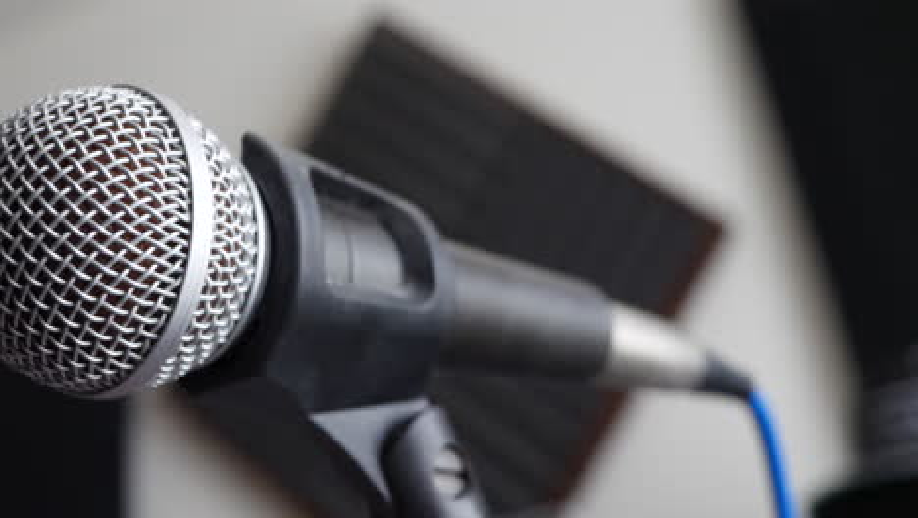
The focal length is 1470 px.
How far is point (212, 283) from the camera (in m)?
0.303
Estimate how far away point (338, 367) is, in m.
0.332
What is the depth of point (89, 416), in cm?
52.6
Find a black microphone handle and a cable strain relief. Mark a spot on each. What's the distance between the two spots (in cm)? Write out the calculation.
Black microphone handle: at (518, 312), depth ≈ 36.5 cm
Cable strain relief: at (726, 379), depth ≈ 43.5 cm
Difference in the image plane ≈ 6.8 cm
Depth difference = 43.5 - 36.5 = 7.0 cm
Distance = sqrt(difference in the image plane^2 + depth difference^2) = sqrt(6.8^2 + 7.0^2) = 9.8 cm
